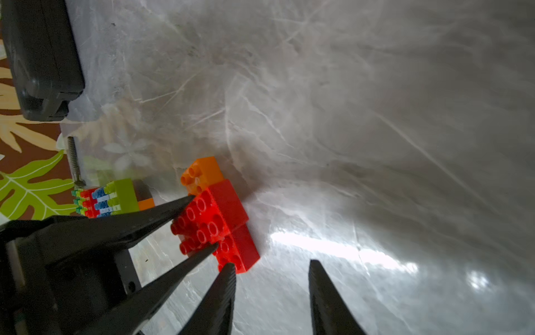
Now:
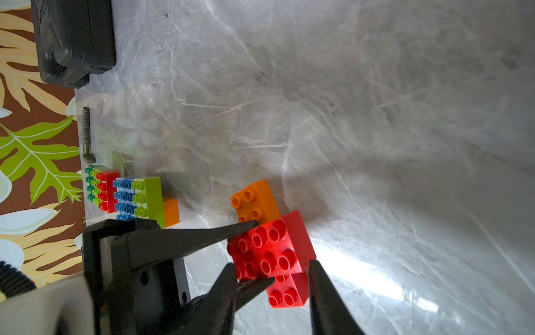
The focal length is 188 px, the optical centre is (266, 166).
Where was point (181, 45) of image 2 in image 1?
[129, 47]
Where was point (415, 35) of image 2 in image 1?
out of view
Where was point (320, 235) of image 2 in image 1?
[268, 187]
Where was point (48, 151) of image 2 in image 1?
[44, 187]
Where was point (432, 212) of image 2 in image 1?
[350, 127]
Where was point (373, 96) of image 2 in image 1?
[280, 33]
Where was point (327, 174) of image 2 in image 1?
[261, 124]
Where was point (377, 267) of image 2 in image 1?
[319, 201]
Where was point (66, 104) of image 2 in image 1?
[55, 139]
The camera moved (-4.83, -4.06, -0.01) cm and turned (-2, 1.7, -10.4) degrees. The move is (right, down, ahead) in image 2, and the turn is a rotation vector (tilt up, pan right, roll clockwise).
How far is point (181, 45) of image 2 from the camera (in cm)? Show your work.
Match in image 1: (129, 47)
Lens distortion: small, but non-square pixels can throw off triangulation
Depth: about 22.4 cm
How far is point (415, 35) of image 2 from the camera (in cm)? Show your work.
Match in image 1: out of view, so can't triangulate
Depth: about 10.6 cm
